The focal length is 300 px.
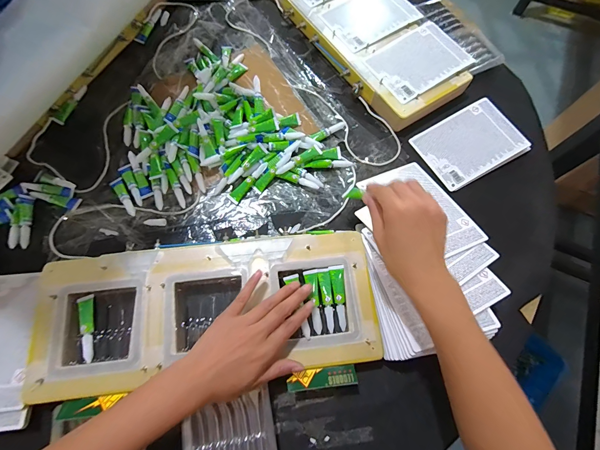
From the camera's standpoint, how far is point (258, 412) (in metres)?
0.37

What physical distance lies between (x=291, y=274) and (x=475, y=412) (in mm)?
241

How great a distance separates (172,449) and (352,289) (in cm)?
29.9

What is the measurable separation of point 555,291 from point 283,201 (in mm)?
1360

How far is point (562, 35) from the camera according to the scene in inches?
68.88

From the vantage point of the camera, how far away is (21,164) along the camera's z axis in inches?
19.20

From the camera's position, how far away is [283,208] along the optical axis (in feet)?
1.56

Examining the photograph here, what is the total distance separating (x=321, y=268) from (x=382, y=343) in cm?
12.0

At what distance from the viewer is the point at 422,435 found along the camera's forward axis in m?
0.38

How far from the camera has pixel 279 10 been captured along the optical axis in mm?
609

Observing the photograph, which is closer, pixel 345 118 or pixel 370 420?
pixel 370 420

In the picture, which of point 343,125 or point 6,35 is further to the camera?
point 343,125

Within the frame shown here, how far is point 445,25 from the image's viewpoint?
61.9 centimetres

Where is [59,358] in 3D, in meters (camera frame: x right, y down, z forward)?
(-0.288, 0.161, 0.362)

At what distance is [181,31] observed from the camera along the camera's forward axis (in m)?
0.59

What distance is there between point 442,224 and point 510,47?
183.3 cm

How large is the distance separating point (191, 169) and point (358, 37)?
381 mm

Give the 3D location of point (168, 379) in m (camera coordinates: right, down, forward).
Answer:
(-0.133, 0.156, 0.305)

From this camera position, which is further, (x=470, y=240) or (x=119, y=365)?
(x=470, y=240)

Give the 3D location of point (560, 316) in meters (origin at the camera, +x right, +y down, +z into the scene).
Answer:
(1.013, 0.354, 1.175)

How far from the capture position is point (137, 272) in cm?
39.7
